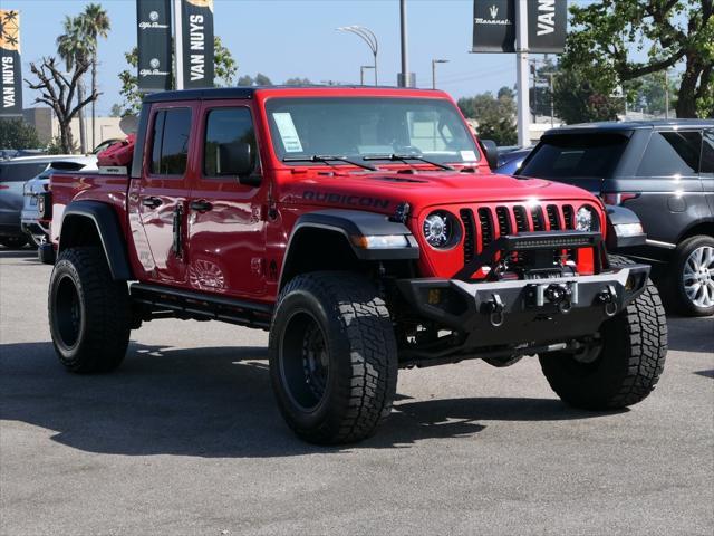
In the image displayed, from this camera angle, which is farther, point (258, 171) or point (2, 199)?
point (2, 199)

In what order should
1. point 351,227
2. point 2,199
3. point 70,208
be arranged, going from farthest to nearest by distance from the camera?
point 2,199 → point 70,208 → point 351,227

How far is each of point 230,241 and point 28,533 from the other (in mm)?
2894

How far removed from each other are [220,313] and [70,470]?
190 cm

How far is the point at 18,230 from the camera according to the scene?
25.0m

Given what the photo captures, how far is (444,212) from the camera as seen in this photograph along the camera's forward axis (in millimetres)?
7191

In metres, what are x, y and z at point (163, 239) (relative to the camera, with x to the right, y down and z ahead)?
(-1.31, -0.19, 9.15)

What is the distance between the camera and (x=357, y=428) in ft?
23.5

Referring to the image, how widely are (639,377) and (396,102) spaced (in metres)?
2.35

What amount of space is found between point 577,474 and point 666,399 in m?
2.16

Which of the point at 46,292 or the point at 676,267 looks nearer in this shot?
the point at 676,267

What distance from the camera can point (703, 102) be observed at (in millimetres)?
28750

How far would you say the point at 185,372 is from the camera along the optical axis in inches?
401

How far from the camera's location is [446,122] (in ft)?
29.3

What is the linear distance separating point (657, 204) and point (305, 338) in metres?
5.55

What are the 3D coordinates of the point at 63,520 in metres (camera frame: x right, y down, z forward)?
(-1.31, 1.12, 6.01)

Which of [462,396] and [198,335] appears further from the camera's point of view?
[198,335]

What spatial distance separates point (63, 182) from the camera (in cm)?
1062

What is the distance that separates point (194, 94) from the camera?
9.00 meters

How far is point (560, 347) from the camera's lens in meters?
7.67

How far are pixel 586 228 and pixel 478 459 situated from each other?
1.53 metres

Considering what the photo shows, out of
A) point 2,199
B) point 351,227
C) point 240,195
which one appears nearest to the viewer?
point 351,227

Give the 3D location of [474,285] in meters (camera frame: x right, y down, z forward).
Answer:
(0.61, 0.09, 6.96)
